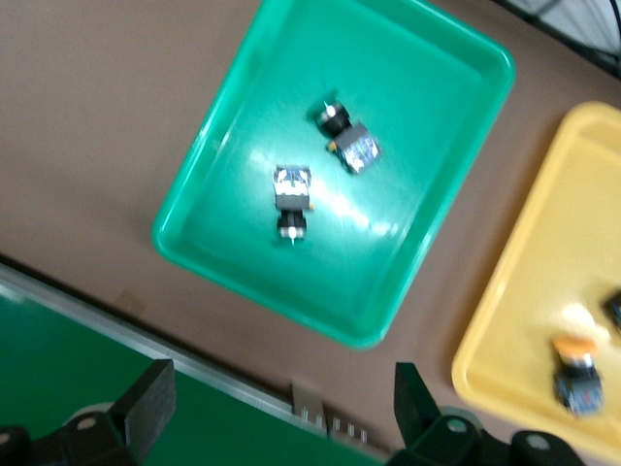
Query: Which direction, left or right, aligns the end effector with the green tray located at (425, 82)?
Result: The green tray located at (425, 82)? right.
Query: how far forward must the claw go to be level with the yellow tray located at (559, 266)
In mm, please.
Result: About 246 millimetres.
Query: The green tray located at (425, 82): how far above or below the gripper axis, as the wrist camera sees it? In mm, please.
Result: Jog 191 millimetres up.
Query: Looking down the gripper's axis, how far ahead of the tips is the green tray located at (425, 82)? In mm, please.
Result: 247 millimetres or so.
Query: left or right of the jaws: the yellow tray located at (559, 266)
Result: Right!
